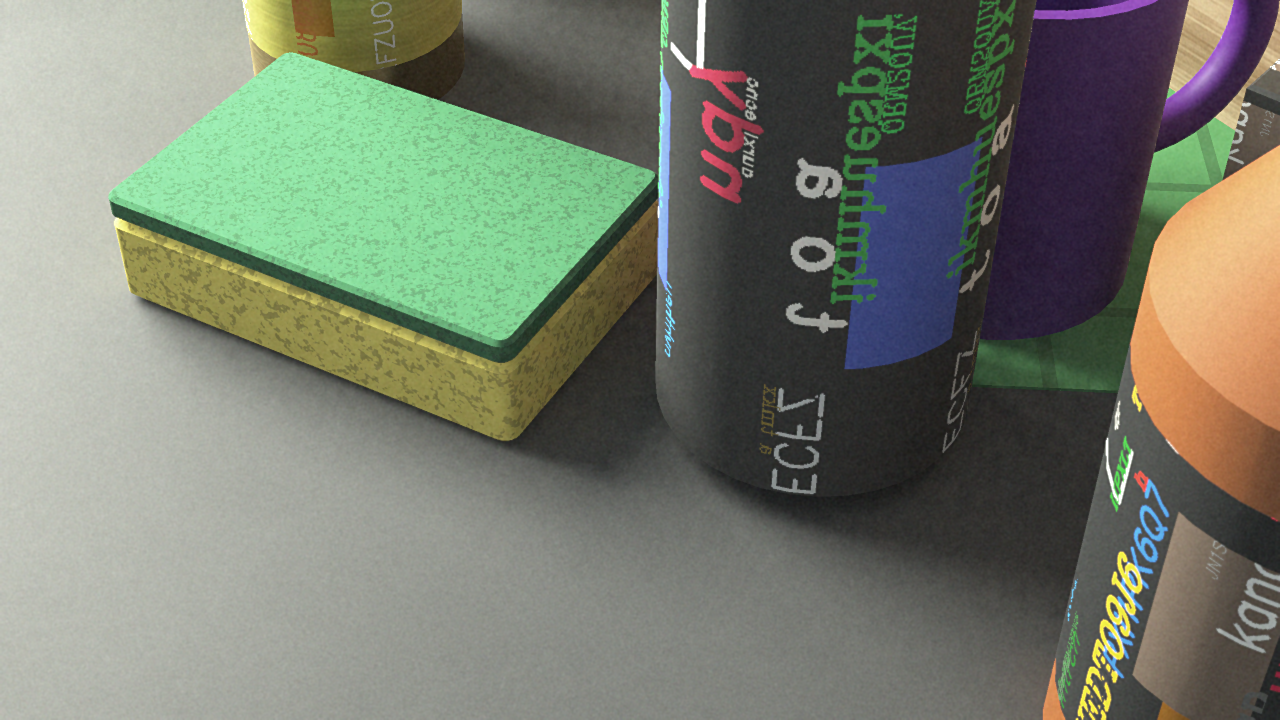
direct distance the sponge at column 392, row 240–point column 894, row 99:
12 cm.
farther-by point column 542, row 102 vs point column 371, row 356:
9 cm.
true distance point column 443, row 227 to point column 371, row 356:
3 cm.
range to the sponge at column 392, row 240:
39 cm.
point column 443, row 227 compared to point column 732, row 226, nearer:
Point column 732, row 226.
